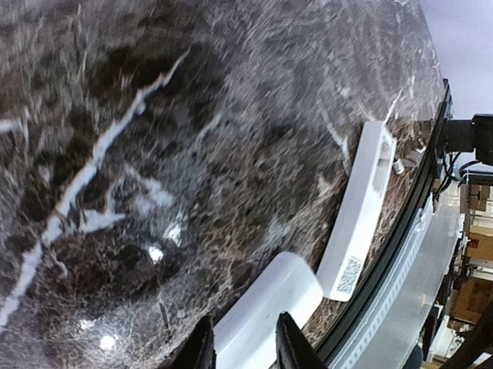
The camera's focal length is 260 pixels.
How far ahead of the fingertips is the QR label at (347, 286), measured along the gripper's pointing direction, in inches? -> Approx. 2.8 in
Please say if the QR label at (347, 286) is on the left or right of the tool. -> Right
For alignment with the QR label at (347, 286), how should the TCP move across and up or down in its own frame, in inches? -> 3.1 in right, 2.2 in down
